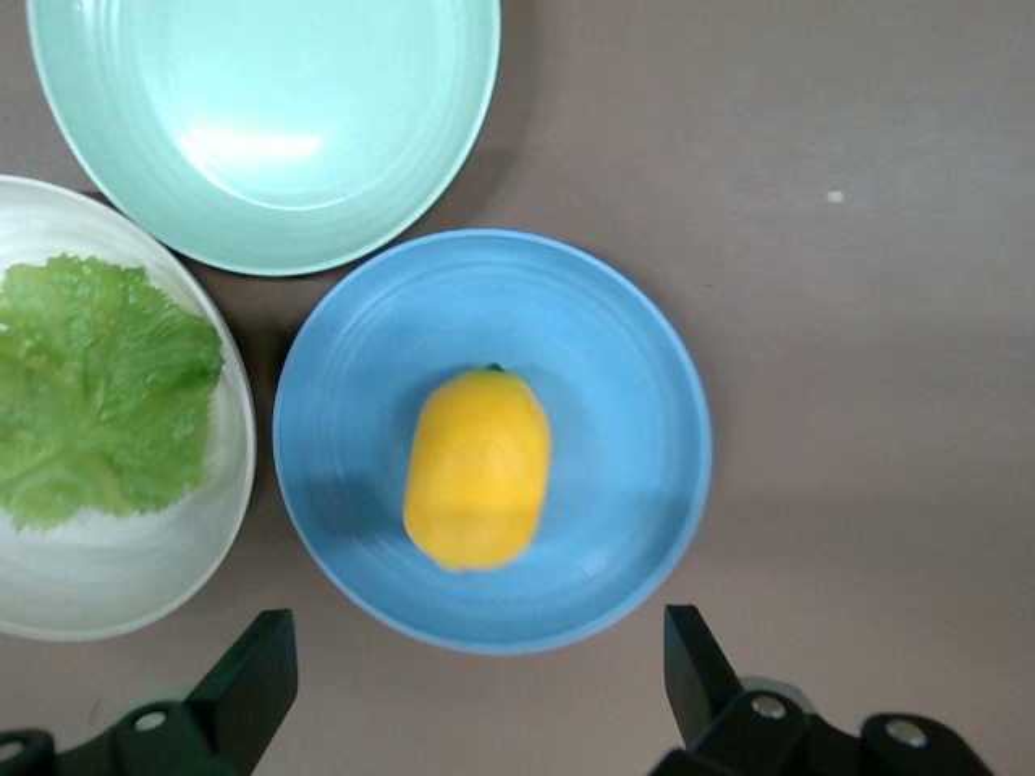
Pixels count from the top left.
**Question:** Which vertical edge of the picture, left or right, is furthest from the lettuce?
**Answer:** right

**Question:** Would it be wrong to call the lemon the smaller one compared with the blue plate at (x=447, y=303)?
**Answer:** no

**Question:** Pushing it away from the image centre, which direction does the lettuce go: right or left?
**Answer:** left

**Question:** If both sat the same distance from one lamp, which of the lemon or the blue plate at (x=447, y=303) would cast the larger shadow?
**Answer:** the blue plate

